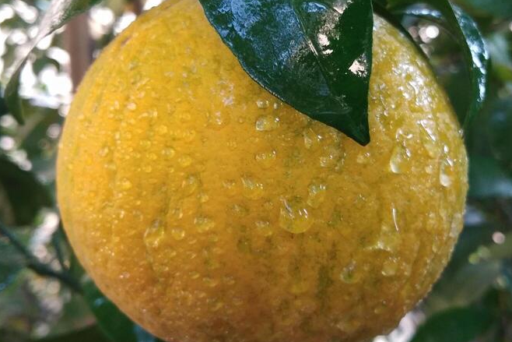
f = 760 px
> Depth to the citrus fruit at <255, 195>, please. In inches, please.
Around 6.6 inches
> the camera and the spot at <339, 198> more than 3 inches apart? Return a boolean.
True
> Compute the depth of the spot at <178, 59> in camera coordinates. In inches, please.
Around 7.0 inches
> What distance separates the spot at <349, 237> from the camera (inches)?
Around 6.8 inches
> Please estimate how far the spot at <339, 198> lies from the citrus fruit at <255, 195>. In inches, please.
Around 0.7 inches
> Please determine how far apart the spot at <178, 59> and the spot at <155, 80> are. In inches, please.
Around 0.3 inches
